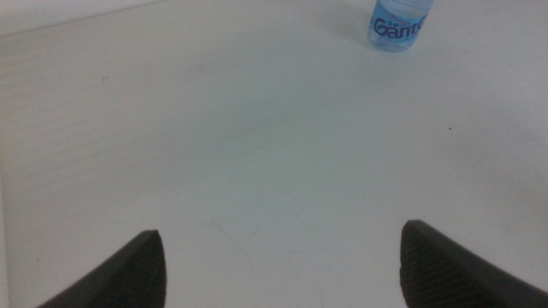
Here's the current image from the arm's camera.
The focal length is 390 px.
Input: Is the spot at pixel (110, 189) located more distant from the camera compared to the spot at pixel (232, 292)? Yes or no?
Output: Yes.
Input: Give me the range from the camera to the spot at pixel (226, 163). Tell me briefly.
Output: Somewhere near 432 millimeters.
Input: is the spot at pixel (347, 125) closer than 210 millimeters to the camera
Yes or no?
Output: No.
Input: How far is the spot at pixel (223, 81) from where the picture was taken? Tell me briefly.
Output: Roughly 513 millimeters.
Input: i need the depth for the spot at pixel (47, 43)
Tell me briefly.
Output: The camera is 533 millimeters from the spot at pixel (47, 43).
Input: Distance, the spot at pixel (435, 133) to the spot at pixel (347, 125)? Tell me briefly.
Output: Around 106 millimeters.
